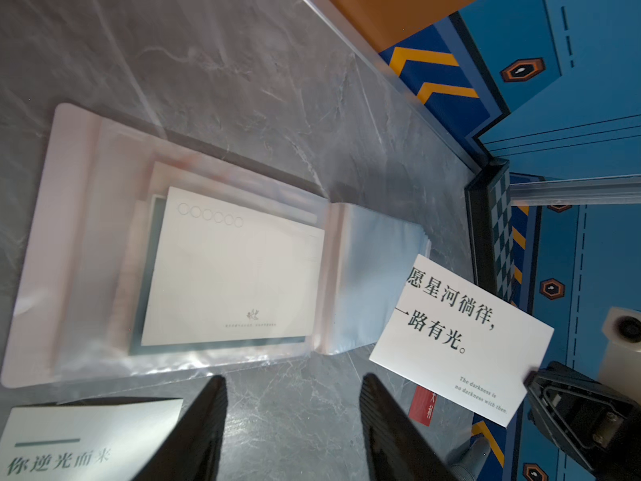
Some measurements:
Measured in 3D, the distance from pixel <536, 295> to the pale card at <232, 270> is 79cm.
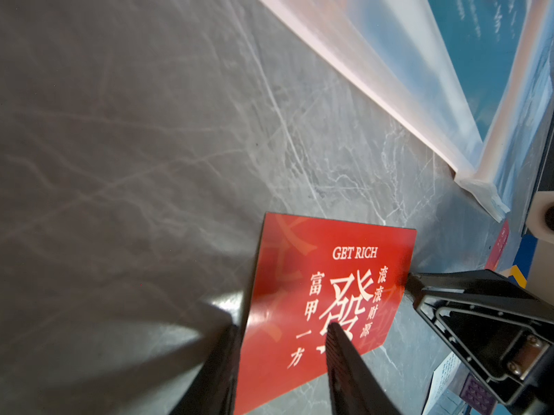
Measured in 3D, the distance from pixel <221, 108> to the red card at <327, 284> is 10cm.
